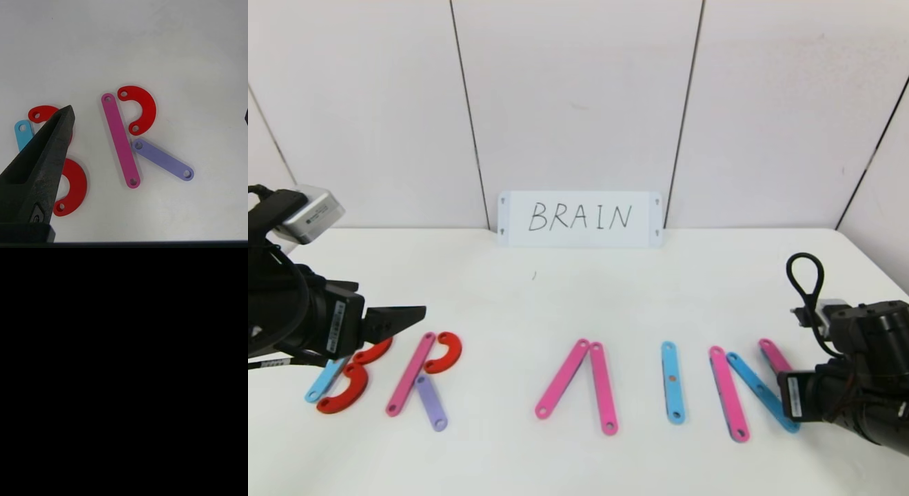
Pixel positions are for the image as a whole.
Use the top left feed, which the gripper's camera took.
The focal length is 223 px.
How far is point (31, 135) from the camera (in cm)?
28.3
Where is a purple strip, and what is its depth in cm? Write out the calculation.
Position in the image: (164, 160)
Opposite edges: (133, 141), (193, 177)
Apparent span = √((193 − 133)² + (177 − 141)²) = 70 px
True span ≈ 8.9 cm
Depth = focal length × true span ÷ apparent span = 223 × 8.9 ÷ 70 = 28.4 cm
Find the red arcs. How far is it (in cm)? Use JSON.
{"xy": [149, 108], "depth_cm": 29.9}
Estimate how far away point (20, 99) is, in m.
0.307
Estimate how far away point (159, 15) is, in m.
0.337
